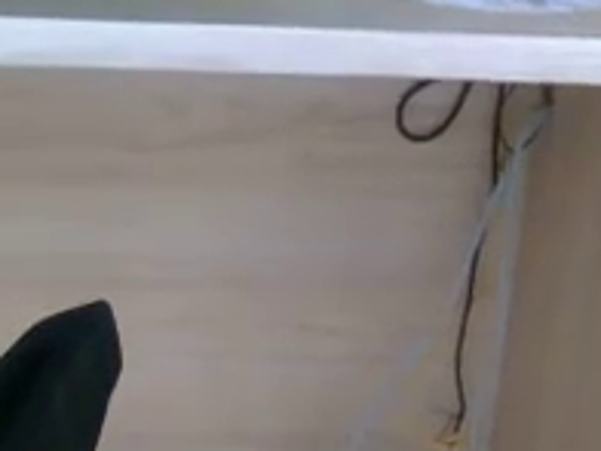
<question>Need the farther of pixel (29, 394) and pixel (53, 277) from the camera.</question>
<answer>pixel (53, 277)</answer>
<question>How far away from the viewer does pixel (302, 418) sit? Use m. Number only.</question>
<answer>1.033</answer>
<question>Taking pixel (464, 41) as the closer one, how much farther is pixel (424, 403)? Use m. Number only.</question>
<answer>0.634</answer>
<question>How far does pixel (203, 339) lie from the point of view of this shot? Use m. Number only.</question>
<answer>0.989</answer>
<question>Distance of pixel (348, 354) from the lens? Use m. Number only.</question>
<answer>0.988</answer>
